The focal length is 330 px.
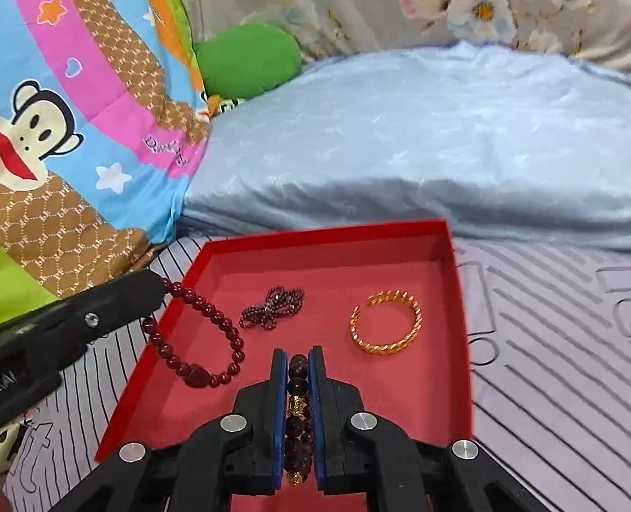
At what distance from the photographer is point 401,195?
0.358 m

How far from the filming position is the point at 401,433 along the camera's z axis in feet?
0.235

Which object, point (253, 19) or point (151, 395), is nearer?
point (151, 395)

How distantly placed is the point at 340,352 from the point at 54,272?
1.355 feet

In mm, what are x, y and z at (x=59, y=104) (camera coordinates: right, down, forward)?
(-445, -284, 401)

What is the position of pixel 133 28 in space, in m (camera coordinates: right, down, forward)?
(-0.398, -0.529, 0.519)

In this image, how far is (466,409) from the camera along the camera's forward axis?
0.492 ft

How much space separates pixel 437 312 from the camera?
0.249 m

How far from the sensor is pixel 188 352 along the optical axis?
0.926 ft

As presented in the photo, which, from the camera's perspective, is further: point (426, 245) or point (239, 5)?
point (239, 5)

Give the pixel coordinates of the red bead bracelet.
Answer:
(212, 317)

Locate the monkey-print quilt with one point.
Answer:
(33,98)

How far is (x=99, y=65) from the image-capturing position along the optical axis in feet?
1.522

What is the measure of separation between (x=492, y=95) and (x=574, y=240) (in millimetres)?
371

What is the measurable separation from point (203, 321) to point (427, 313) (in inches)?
8.38

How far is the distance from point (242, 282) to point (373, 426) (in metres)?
0.278

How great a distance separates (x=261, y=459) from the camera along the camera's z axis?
6.7 cm

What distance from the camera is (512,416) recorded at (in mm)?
169

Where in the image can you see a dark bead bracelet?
(298, 425)

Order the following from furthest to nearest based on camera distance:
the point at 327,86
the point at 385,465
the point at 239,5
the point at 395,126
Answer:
the point at 239,5 > the point at 327,86 > the point at 395,126 > the point at 385,465

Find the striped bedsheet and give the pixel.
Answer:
(586, 372)
